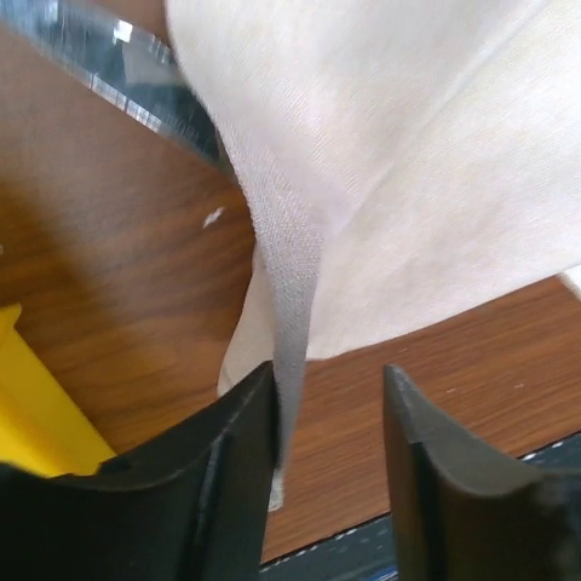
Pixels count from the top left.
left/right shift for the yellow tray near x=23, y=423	left: 9.0 centimetres
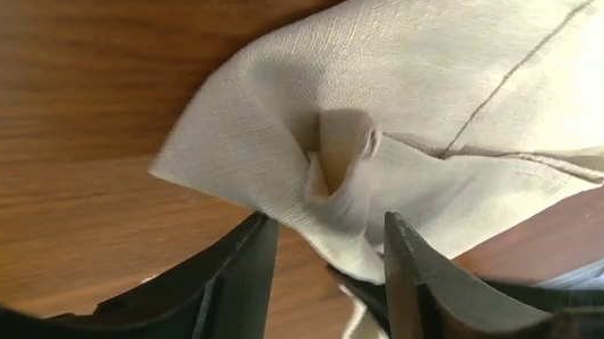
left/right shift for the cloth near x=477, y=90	right: 6.2 centimetres
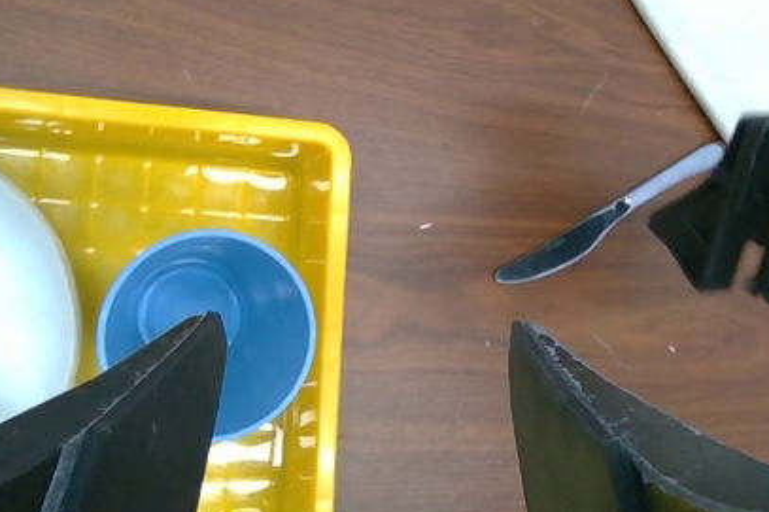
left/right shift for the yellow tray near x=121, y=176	left: 14.9 centimetres
